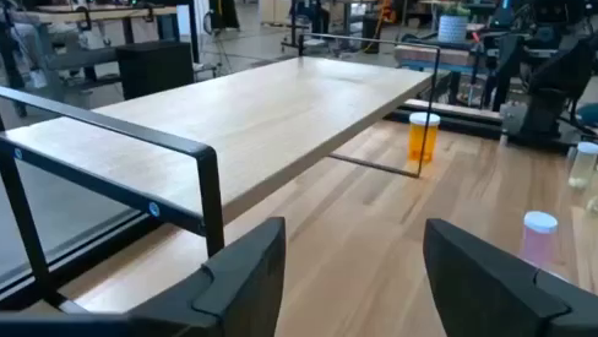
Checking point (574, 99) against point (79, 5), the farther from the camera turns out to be point (79, 5).
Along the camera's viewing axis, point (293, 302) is 33.6cm out.
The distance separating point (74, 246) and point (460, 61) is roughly 155.8cm.
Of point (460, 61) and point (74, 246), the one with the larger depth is point (460, 61).
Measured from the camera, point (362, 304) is 33.1cm away.
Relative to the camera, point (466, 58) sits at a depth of 155.5cm.
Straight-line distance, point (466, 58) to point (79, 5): 256.5cm.
